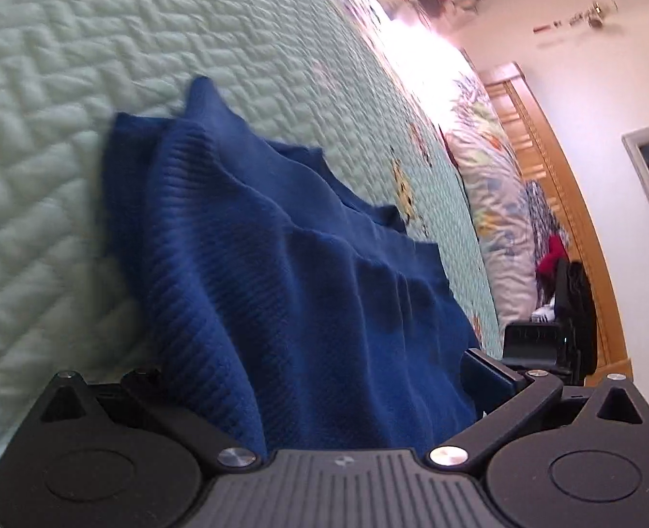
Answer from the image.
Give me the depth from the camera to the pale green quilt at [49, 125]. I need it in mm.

approx. 90 millimetres

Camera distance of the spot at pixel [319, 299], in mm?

approx. 164 millimetres

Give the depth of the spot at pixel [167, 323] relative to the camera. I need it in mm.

approx. 89 millimetres

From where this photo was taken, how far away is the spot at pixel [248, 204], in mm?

approx. 131 millimetres

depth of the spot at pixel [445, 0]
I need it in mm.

approx. 1780 millimetres

